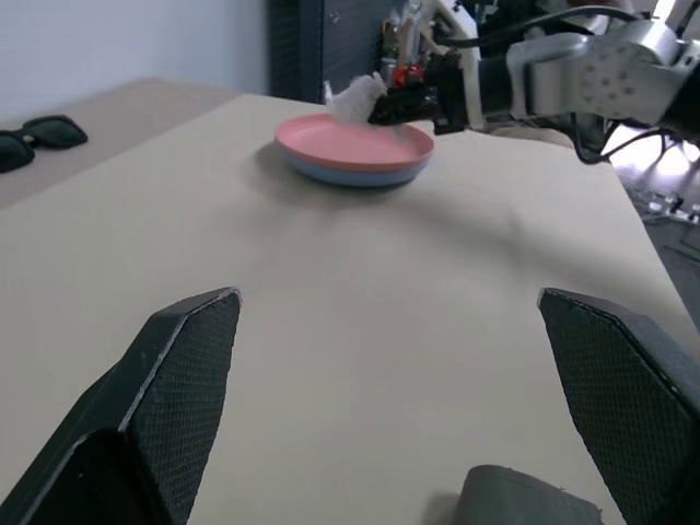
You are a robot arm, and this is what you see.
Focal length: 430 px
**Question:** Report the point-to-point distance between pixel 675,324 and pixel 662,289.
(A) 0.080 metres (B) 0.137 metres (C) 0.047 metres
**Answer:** C

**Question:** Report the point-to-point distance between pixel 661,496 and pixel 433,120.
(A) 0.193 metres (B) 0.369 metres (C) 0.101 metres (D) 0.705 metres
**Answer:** B

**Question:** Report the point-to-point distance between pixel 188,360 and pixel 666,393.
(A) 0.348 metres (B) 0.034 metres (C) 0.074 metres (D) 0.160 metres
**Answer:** C

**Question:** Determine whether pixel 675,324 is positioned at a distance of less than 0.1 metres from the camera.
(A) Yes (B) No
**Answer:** B

